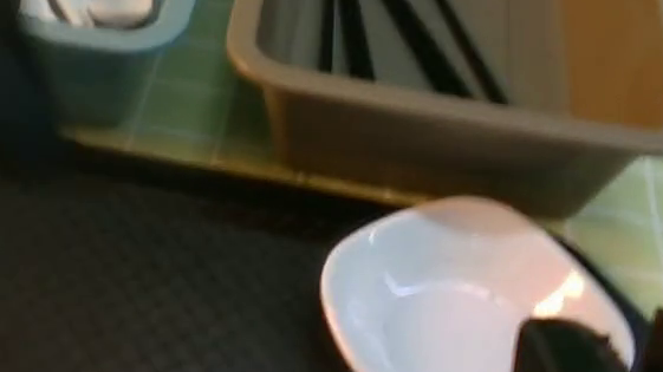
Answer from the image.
Prompt: is the camera less than 30 cm away from the black chopsticks at <397, 13>
Answer in JSON.
Response: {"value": false}

Prompt: How far away does the spot at pixel <483, 36> sit from the point where this was shot (cm)? Answer in JSON.
Response: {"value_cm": 70.9}

Prompt: Give me the range from the camera to the spot at pixel <390, 324>. [cm] Answer in JSON.
Response: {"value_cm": 52.1}

Prompt: Work out how far the spot at pixel <496, 138> is from the camera's viewpoint. [cm] Answer in JSON.
Response: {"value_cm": 52.2}

Prompt: In this picture, how far from the camera is the spot at pixel <257, 232> (cm)? Answer in JSON.
Response: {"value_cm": 56.6}

